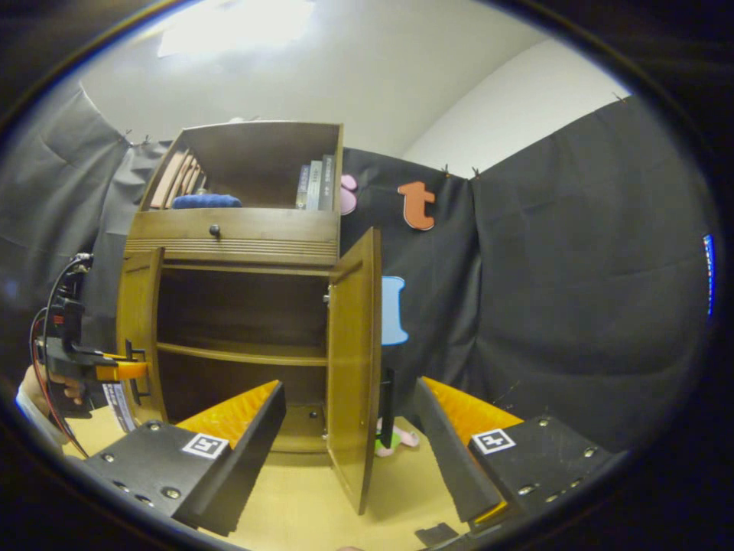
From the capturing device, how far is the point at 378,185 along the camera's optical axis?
1121 mm

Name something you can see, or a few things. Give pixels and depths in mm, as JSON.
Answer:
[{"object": "wooden shoe cabinet", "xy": [232, 229], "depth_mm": 504}, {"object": "blue cloth", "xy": [206, 201], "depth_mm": 516}]

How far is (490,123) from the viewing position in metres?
1.255

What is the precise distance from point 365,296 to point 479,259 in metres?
1.029

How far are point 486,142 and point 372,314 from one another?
1704 millimetres

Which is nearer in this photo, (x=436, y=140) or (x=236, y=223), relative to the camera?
(x=236, y=223)

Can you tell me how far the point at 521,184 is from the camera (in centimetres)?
94.9

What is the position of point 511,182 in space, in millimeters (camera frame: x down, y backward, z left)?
(-532, -1009, -738)

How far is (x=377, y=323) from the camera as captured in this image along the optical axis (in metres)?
0.254

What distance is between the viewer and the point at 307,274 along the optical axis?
1.784ft

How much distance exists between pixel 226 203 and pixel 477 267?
3.570ft

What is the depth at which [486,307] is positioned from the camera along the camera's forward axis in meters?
1.028

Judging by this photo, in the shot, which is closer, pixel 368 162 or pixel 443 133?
pixel 368 162

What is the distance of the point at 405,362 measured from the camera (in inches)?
38.13

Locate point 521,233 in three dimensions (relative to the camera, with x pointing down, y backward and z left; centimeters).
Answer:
(-21.6, -92.4, -69.2)

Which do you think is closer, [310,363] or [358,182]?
[310,363]

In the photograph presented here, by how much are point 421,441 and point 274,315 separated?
2.475 feet

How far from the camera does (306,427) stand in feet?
2.103
